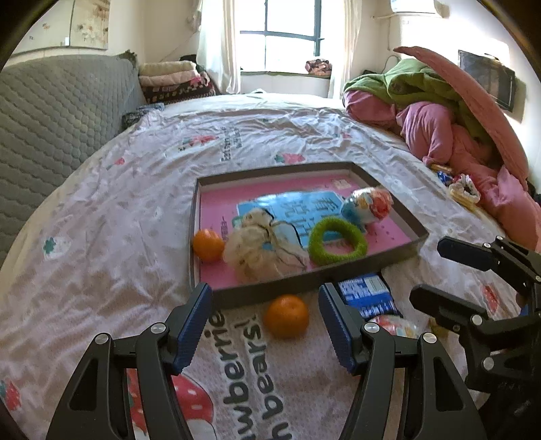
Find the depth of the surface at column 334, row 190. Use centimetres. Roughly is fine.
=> About 35 centimetres.
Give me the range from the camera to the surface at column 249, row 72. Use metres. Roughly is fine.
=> About 2.12 metres.
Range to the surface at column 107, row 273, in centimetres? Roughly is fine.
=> About 21 centimetres.
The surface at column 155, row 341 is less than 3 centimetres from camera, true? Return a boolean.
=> False
